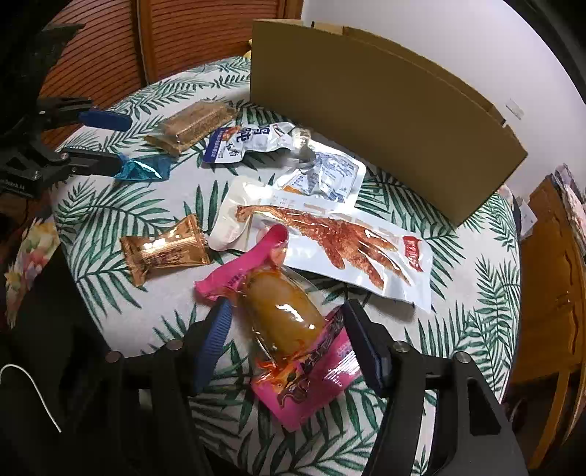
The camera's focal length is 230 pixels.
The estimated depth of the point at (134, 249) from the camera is 12.6 centimeters.
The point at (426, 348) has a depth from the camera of 13.5 centimeters.
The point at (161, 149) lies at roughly 20.1 centimeters from the camera.
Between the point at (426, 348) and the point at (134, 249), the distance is 22.2 centimeters.
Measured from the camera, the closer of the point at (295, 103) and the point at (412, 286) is the point at (412, 286).
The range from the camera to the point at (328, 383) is 10.6 centimeters.
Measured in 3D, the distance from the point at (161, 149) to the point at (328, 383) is 25.7 centimeters.
